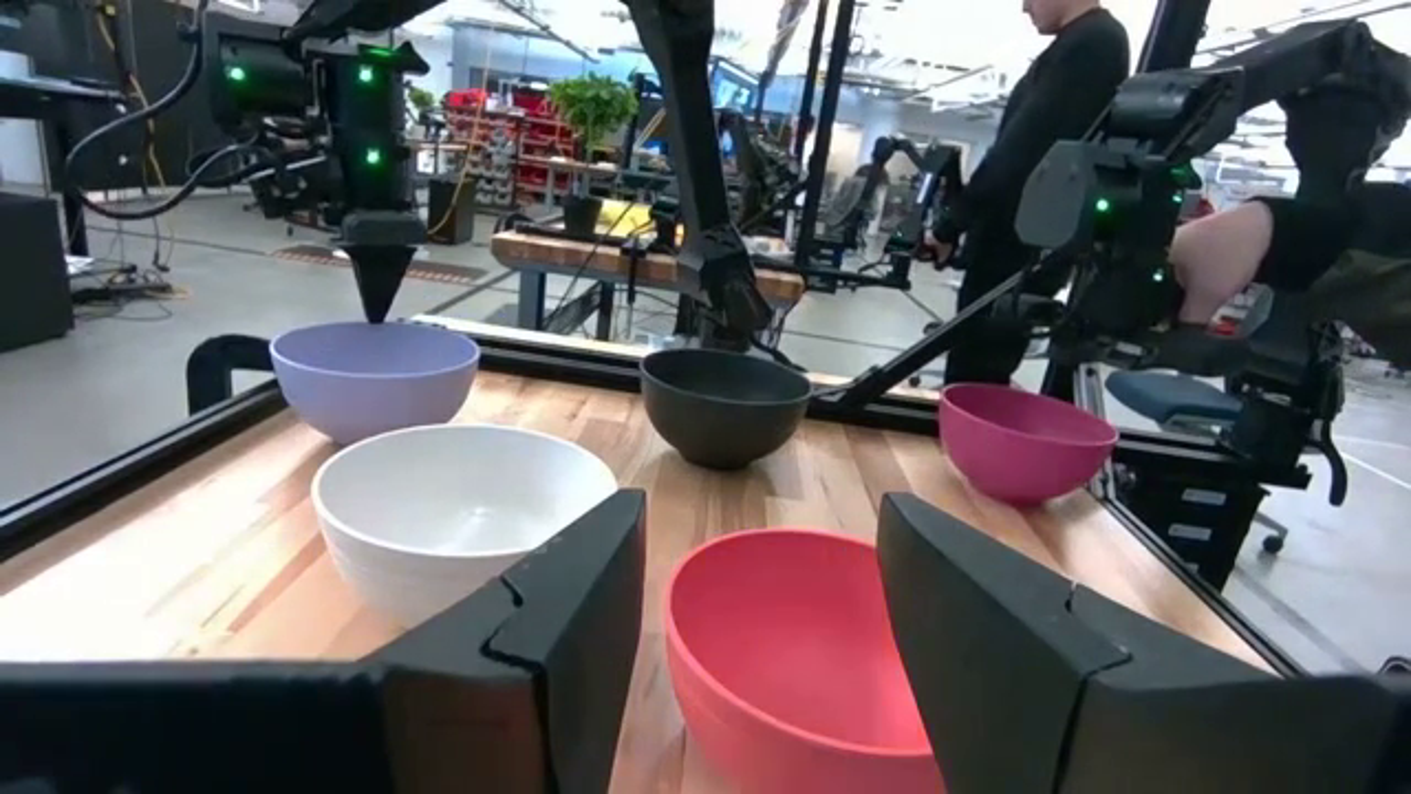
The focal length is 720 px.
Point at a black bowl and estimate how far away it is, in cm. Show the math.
Location: (708, 409)
Edges: (645, 403), (801, 417)
Size in pixels = sqrt((801 - 645)^2 + (417 - 403)^2) = 157 px
Actual size: about 12.7 cm
Depth = focal length * actual size / size in pixels = 720 * 12.7 / 157 = 58.2 cm
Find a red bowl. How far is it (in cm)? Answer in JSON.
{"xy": [1026, 442], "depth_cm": 58.0}
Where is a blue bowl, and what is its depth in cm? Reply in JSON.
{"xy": [375, 378], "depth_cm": 47.8}
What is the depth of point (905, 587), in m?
0.094
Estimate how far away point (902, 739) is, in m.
0.329
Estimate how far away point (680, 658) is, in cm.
28.1
